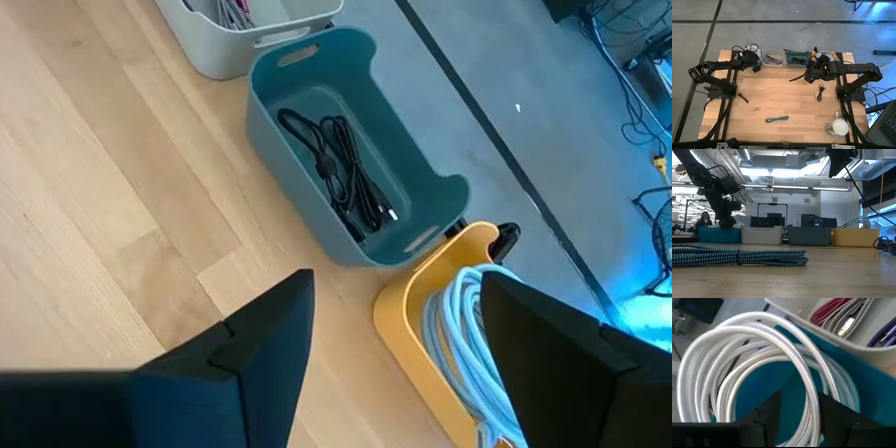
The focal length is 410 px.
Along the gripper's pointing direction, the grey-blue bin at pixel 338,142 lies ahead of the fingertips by 31.9 cm.
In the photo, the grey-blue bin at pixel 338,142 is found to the left of the gripper.
